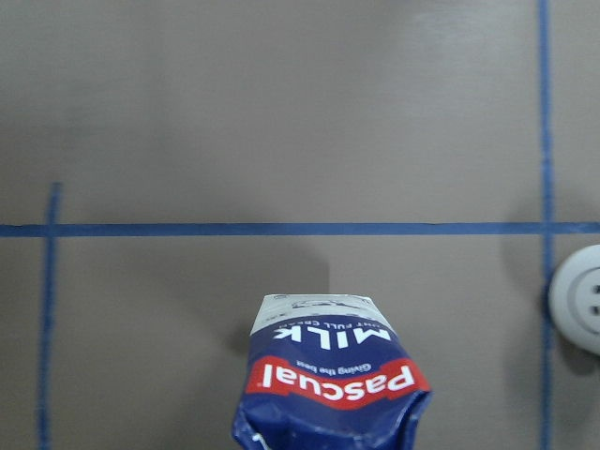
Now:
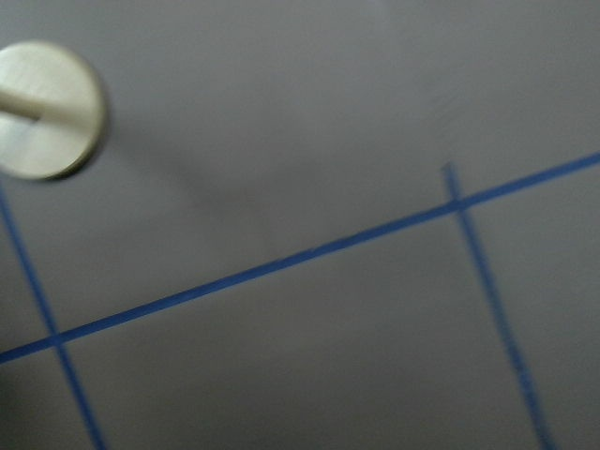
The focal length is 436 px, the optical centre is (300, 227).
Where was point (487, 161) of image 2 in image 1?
[94, 195]
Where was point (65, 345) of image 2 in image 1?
out of view
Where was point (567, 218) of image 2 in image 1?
[158, 284]
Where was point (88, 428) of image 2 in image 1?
out of view
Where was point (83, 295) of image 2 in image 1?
out of view
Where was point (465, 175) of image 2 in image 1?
[65, 202]
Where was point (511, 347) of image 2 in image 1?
[52, 408]
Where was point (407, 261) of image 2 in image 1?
out of view
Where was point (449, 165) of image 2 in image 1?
[52, 185]
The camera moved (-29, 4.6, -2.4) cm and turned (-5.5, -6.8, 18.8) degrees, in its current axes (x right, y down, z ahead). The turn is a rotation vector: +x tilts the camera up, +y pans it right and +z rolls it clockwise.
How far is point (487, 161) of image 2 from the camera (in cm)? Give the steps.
Match in image 1: (94, 195)
Lens distortion: small
Corrected for the turn = (94, 195) rotated by (5.5, 6.8, -18.8) degrees = (147, 213)
Shift in x = 147 - 487 = -340 px
Pixels from centre = 147 - 300 = -153 px
Depth = (focal length * move right - pixels from centre * move ahead) / shift = (436 * (-29) - (-153) * (-2.4)) / (-340) = (-12644 - 367.2) / (-340) = -13011.2 / (-340) = 38.3 cm
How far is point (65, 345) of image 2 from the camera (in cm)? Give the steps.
Match in image 1: out of view, so can't triangulate
Depth ~ 41.6 cm
